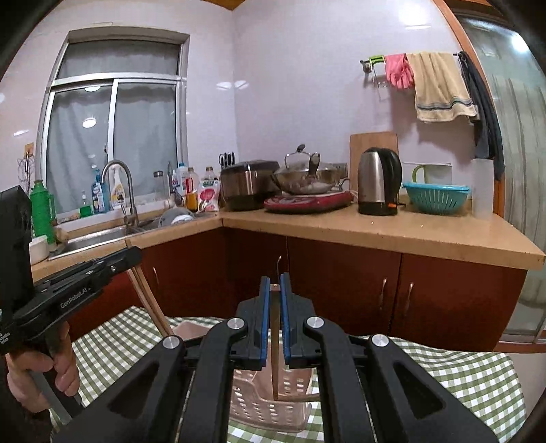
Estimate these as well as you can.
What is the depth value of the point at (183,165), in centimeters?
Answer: 133.8 cm.
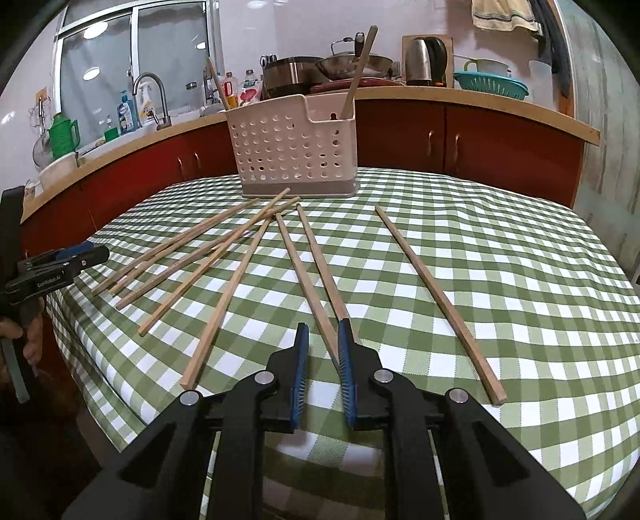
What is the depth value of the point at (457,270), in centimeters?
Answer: 17.7 cm.
